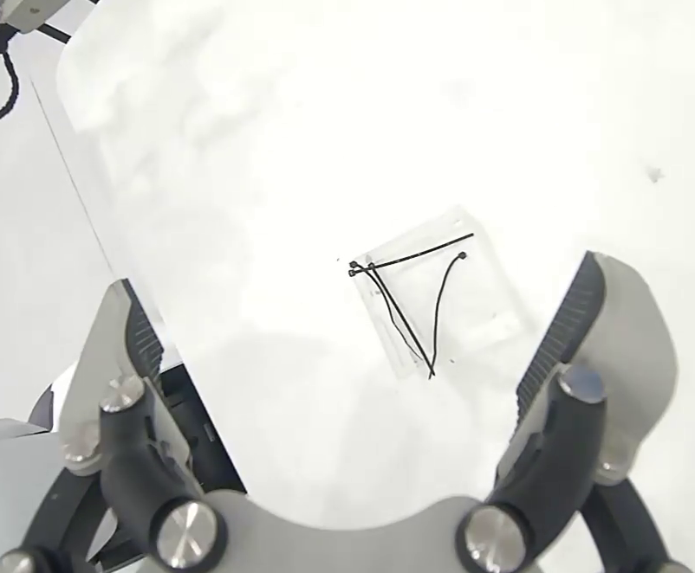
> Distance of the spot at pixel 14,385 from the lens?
146.8 cm
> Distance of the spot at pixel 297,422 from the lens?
36.8 cm
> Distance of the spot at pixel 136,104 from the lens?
42.6 cm
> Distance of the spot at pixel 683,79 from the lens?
25.4 cm
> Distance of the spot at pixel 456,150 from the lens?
31.1 cm
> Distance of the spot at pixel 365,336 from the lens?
34.3 cm
